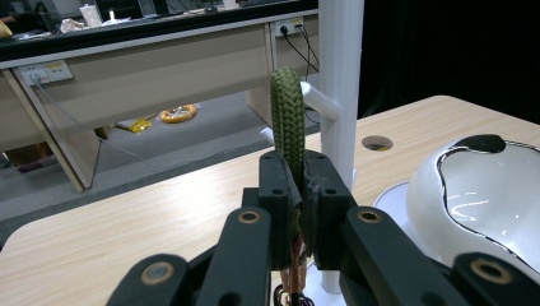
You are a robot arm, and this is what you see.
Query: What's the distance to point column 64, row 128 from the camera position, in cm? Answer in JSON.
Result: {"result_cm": 133.4}
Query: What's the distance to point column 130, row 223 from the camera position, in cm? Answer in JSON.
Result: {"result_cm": 35.9}
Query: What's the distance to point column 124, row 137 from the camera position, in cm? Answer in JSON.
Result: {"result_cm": 205.2}
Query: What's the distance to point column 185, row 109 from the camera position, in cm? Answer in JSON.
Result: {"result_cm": 227.9}
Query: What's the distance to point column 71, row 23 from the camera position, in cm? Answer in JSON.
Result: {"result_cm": 137.4}
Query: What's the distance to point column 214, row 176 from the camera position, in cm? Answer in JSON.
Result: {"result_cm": 42.8}
